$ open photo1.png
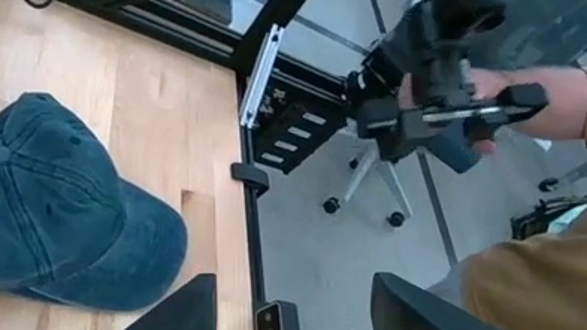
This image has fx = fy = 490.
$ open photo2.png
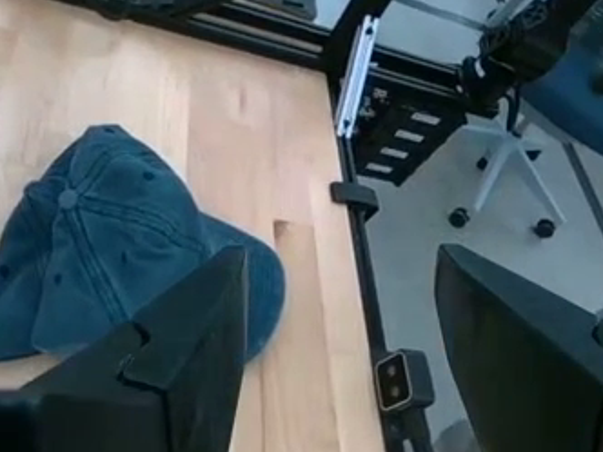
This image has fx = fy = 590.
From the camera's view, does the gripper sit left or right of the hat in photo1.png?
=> right
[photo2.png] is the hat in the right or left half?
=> left
